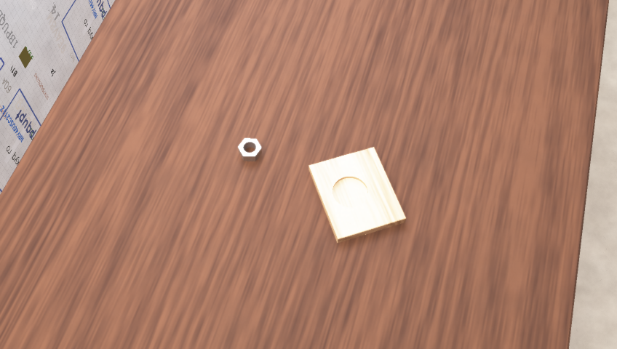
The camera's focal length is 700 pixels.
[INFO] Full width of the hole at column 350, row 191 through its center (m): 0.033
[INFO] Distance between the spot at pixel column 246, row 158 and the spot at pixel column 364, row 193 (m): 0.116
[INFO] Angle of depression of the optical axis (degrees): 60
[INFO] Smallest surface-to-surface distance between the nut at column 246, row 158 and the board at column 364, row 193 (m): 0.048
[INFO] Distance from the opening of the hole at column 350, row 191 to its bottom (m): 0.003
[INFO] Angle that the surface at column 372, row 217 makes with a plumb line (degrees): 90
